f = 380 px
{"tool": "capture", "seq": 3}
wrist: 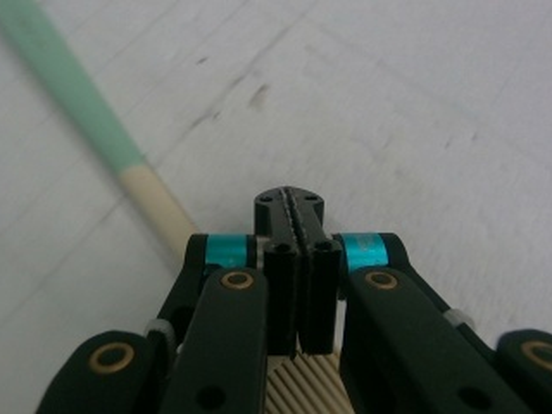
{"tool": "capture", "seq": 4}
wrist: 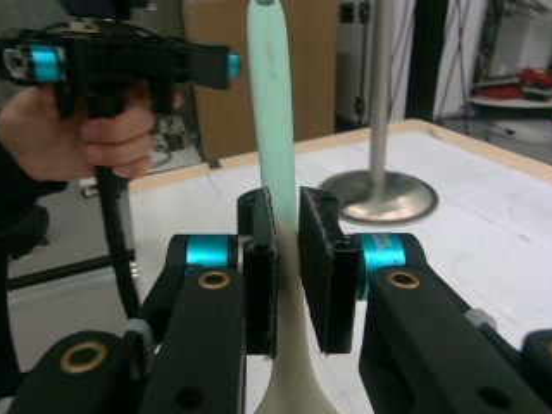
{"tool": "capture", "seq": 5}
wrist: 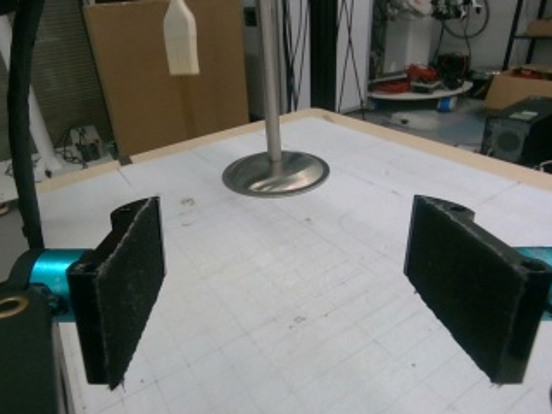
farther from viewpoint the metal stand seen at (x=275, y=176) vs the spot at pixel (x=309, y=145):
spot at pixel (x=309, y=145)
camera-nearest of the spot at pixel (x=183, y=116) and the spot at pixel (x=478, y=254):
spot at pixel (x=478, y=254)
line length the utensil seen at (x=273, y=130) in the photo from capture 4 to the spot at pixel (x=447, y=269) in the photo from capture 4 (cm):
30.9
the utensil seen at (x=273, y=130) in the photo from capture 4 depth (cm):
10.8
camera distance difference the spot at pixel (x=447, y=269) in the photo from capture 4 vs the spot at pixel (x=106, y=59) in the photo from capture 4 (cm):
13.4
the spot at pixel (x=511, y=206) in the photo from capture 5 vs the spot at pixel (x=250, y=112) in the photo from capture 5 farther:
spot at pixel (x=250, y=112) in the photo from capture 5
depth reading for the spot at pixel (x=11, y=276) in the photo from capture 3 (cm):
10.0
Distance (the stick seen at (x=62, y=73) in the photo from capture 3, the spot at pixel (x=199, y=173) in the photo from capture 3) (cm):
6.1
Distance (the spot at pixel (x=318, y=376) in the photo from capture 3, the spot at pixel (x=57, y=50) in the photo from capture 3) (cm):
13.4
